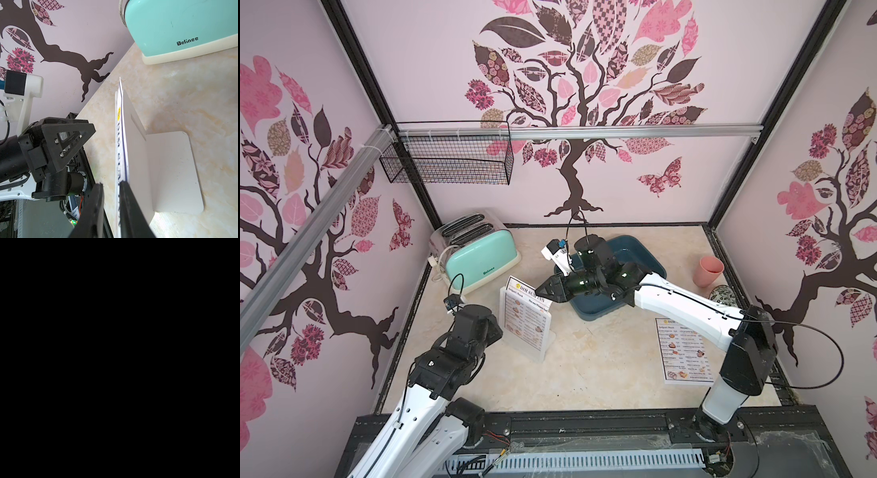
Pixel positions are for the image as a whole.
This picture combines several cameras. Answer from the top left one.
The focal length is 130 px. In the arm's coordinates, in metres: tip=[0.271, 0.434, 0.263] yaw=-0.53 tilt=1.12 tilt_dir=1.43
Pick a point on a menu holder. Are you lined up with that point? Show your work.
Menu holder: pixel (172, 171)
Where the gripper would land if lowered straight down: (188, 195)
Error right in the picture ≈ -0.020 m
Error up in the picture ≈ 0.045 m
Picture right, in the arm's axes = (cos(yaw), sin(yaw)) = (cos(-0.53), sin(-0.53)) = (0.863, -0.506)
Picture up, in the arm's axes = (-sin(yaw), cos(yaw)) = (0.506, 0.863)
Move = error right × picture right + error up × picture up = -0.020 × (0.863, -0.506) + 0.045 × (0.506, 0.863) = (0.006, 0.049) m
Target = tip + move = (0.271, 0.434) + (0.006, 0.049) = (0.277, 0.483) m
Length of the move = √(0.006² + 0.049²) = 0.049 m
Lined up (within 0.02 m)? 0.049 ≥ 0.02, so no
